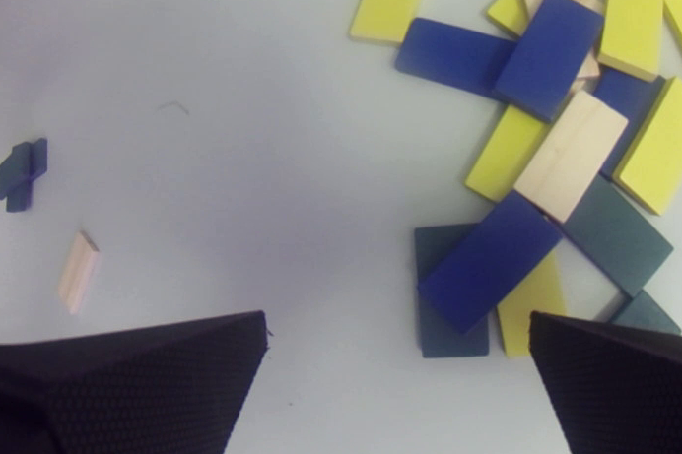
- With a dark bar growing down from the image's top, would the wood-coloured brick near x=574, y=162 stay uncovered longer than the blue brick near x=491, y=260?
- No
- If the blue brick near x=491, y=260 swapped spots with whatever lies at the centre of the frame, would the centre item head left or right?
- Right
